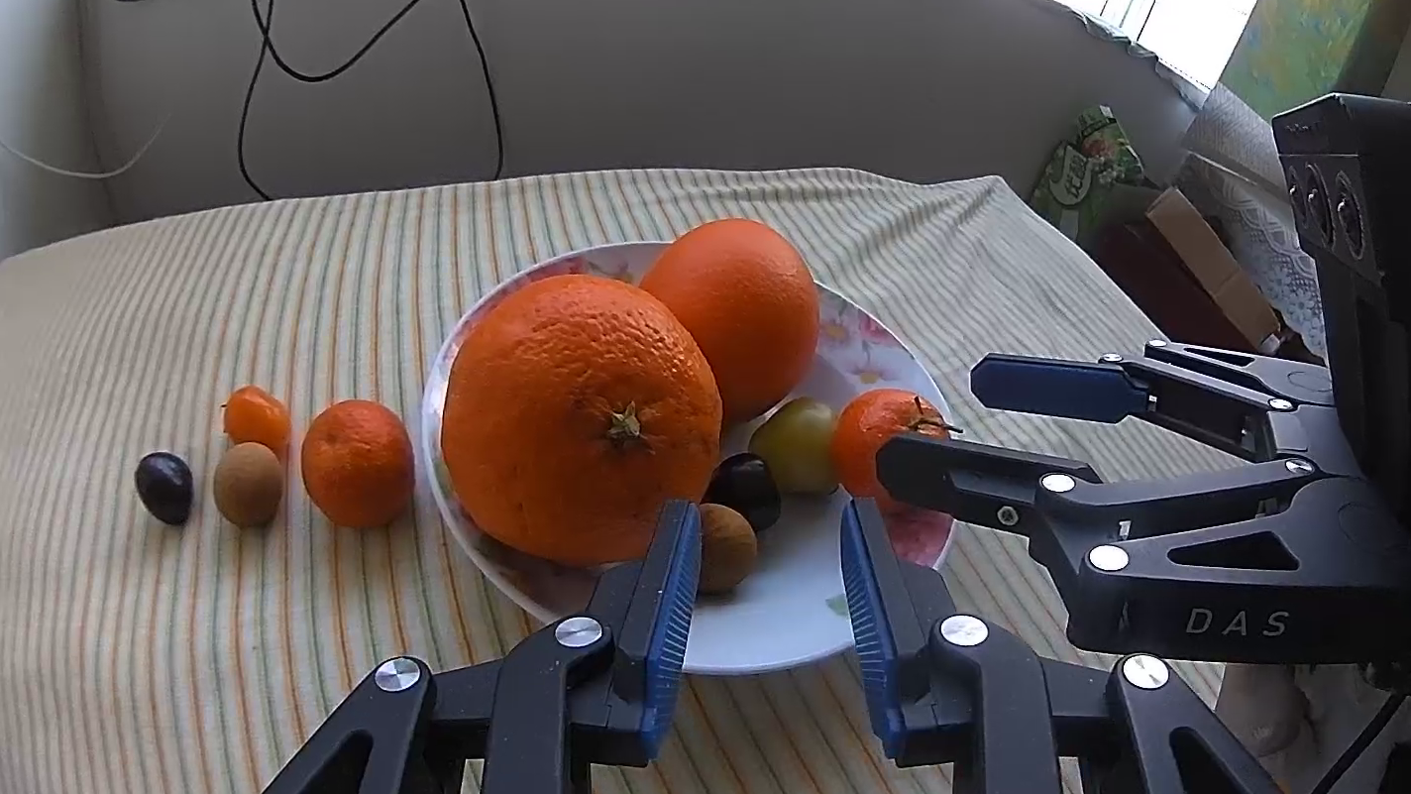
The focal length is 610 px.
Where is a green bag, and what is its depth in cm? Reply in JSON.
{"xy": [1091, 169], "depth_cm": 73.7}
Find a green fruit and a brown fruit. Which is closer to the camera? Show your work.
Green fruit: at (796, 443), depth ≈ 18.9 cm
Brown fruit: at (729, 545), depth ≈ 15.6 cm
Compare the depths: 15.6 < 18.9
Answer: brown fruit
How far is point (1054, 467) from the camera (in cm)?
12.0
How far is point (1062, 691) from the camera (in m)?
0.062
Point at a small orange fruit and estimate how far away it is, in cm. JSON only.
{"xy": [256, 418], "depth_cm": 14.5}
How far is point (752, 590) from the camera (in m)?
0.162
